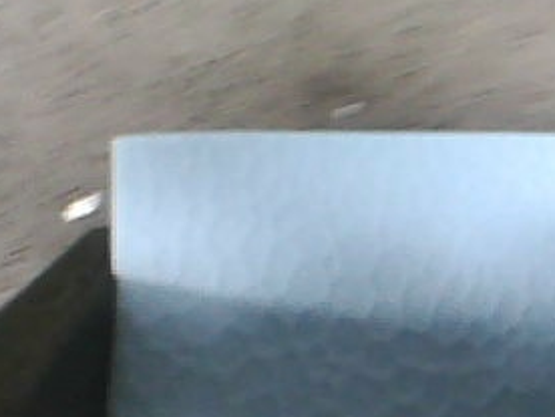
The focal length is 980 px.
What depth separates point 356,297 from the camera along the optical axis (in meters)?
0.103

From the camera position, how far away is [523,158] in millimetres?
103

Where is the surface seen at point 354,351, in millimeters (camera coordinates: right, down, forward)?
(8, 14, 103)

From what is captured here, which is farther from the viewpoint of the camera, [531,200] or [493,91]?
[493,91]

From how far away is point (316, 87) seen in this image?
255 mm

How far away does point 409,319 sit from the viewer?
103 mm

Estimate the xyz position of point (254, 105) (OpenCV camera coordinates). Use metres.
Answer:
(-0.006, -0.026, 0.254)

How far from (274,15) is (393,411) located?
0.168 metres

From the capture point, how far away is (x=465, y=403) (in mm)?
104

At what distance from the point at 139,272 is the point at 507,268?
0.038 m

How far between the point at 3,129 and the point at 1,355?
17.2 centimetres

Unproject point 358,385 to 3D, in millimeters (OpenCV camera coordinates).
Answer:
(8, 18, 103)

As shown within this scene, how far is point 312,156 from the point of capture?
10.2 cm

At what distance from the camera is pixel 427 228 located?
0.337ft

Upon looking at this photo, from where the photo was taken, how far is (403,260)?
4.05 inches

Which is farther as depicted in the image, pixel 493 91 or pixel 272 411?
pixel 493 91

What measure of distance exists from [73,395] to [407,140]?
4.0 cm

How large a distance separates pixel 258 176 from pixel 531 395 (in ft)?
0.119

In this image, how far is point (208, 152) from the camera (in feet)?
0.338

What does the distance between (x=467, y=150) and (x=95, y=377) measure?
0.043 metres
